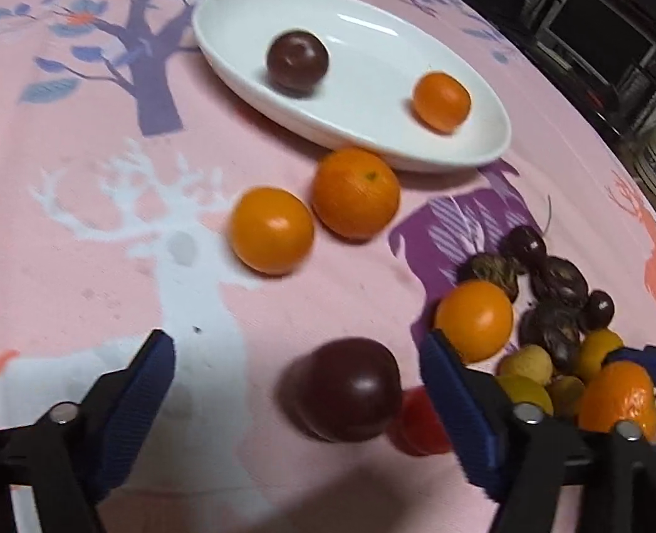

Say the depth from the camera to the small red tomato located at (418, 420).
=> 13 centimeters
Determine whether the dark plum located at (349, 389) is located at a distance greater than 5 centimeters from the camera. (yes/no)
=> Yes
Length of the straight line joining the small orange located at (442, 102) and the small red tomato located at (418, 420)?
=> 21 centimeters
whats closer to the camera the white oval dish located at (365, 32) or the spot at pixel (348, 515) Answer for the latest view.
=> The spot at pixel (348, 515)
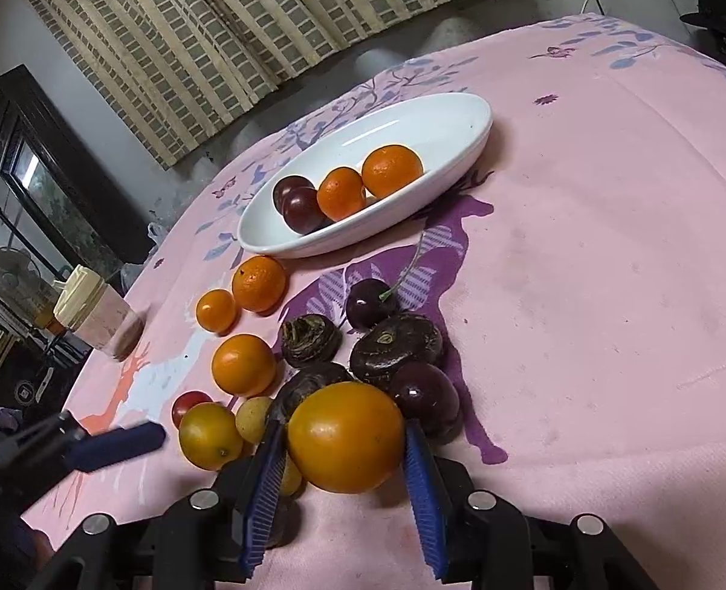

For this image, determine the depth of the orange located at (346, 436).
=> 10 centimeters
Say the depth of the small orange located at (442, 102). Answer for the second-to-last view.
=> 25 centimeters
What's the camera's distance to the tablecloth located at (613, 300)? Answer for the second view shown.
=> 13 centimeters
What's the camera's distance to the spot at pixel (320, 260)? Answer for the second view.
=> 27 centimeters
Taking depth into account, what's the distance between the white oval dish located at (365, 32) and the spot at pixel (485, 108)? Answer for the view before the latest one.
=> 14 centimeters
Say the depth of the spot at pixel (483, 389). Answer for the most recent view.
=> 14 centimeters
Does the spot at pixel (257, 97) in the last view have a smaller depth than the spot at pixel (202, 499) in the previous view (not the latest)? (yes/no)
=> No
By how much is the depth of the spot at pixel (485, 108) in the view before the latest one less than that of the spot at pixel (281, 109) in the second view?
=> 86 centimeters
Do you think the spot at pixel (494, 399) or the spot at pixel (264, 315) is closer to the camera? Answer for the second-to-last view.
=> The spot at pixel (494, 399)
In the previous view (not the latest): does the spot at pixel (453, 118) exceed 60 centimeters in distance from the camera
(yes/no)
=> No
